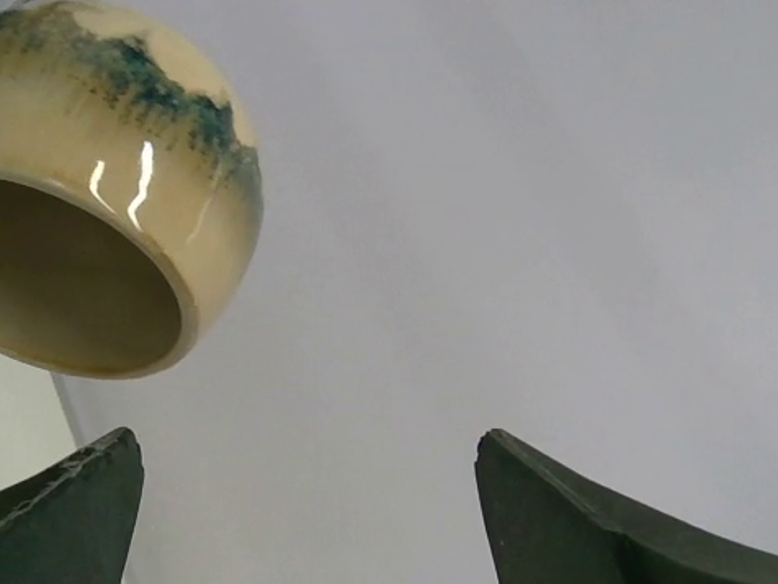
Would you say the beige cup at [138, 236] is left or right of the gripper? left
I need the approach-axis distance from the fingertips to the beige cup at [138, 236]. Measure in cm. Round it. about 4 centimeters
